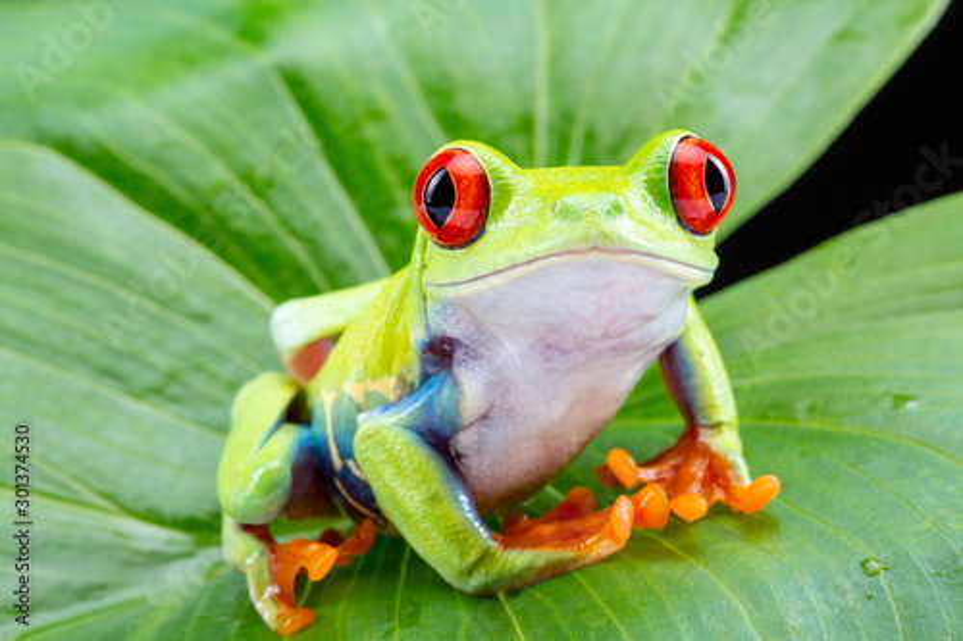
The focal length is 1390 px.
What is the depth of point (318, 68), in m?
0.139
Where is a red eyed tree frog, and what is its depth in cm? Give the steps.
Position in the image: (495, 378)
Edges: (226, 555), (734, 193)
Span in the image = √((734 - 226)² + (555 - 193)²) = 624 px
True span ≈ 4.5 cm
Depth = focal length · true span / span in the image = 1390 · 4.5 / 624 = 10.0 cm
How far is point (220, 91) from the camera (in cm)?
13.7
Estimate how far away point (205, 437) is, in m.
0.128
